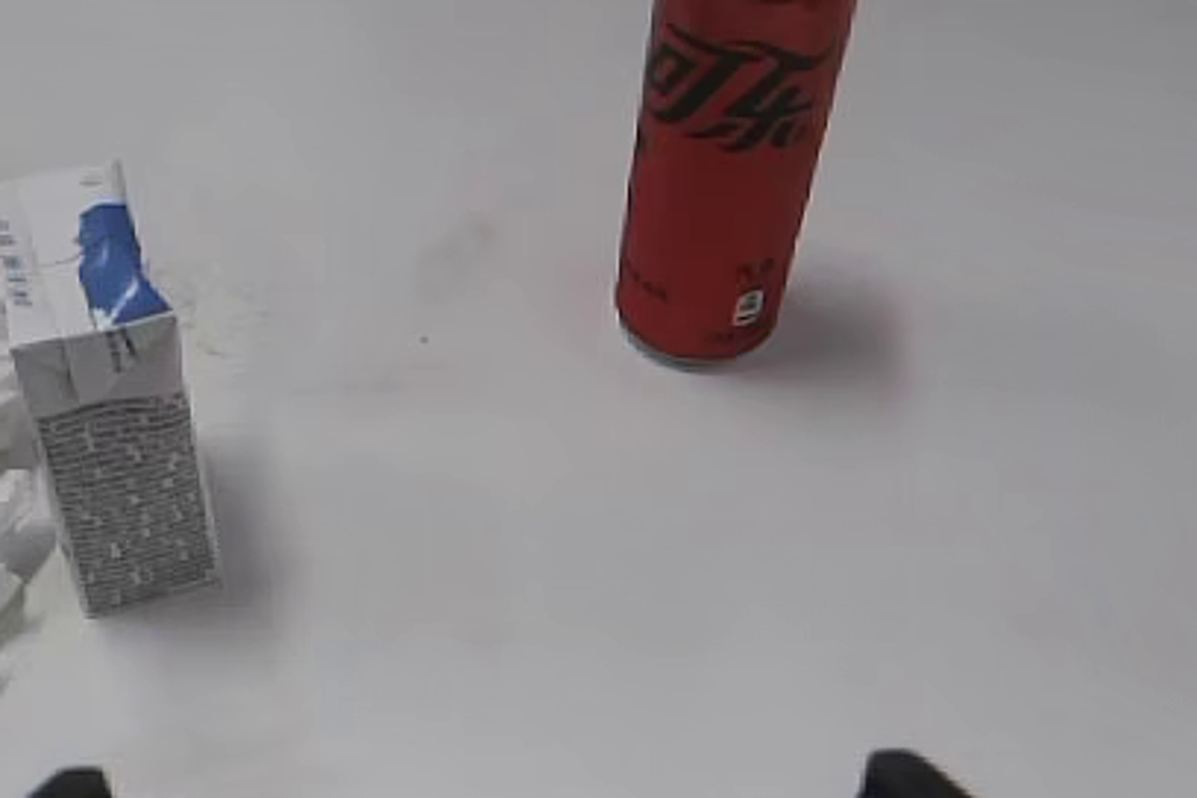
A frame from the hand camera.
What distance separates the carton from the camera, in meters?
Looks like 0.34m.
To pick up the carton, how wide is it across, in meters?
Approximately 0.04m.
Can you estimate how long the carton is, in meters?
Best guess, 0.11m.
